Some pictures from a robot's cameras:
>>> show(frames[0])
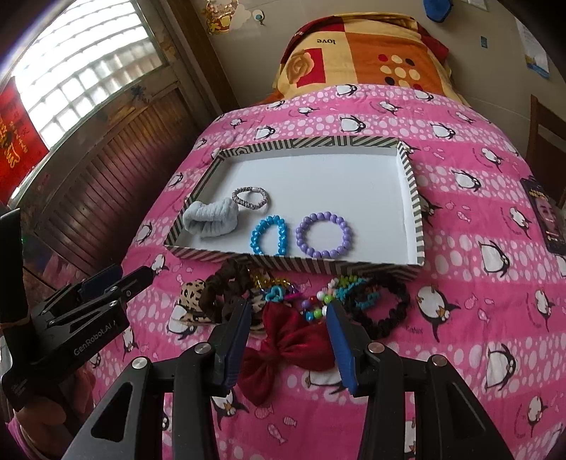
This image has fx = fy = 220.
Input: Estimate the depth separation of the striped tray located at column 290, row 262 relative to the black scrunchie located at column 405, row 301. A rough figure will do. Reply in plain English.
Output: 40 mm behind.
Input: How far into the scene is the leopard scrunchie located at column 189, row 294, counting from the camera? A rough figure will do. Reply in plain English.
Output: It's about 237 mm away.
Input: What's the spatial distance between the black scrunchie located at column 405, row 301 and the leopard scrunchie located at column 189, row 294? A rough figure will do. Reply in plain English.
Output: Around 234 mm.
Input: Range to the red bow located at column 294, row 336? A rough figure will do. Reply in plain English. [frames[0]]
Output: The depth is 190 mm.
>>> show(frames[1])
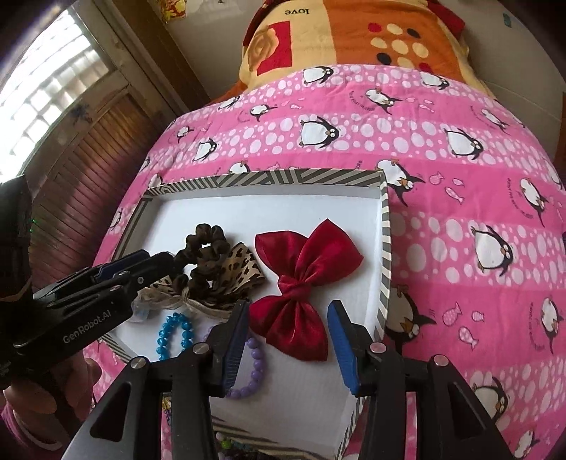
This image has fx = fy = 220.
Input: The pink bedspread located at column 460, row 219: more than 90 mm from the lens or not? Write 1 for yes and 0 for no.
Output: 1
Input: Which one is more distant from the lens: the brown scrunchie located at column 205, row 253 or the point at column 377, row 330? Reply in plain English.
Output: That would be the brown scrunchie located at column 205, row 253.
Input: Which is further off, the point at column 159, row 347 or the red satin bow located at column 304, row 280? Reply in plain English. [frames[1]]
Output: Probably the point at column 159, row 347.
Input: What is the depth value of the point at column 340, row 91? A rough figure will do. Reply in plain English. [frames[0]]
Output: It's 404 mm away.
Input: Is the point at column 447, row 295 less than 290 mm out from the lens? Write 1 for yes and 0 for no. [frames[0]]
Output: 1
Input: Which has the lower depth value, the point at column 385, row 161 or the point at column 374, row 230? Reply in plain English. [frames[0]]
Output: The point at column 374, row 230 sits closer.
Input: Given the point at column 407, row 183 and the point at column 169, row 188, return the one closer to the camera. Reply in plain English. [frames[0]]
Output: The point at column 407, row 183 is nearer.
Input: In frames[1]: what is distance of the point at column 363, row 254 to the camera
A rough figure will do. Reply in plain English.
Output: About 175 mm.
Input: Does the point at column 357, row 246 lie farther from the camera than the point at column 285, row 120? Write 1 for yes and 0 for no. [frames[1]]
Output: 0
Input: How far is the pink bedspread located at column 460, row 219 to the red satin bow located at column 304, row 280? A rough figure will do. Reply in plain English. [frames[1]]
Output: My estimate is 162 mm.
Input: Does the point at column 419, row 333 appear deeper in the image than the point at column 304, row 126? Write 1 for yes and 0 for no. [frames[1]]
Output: 0
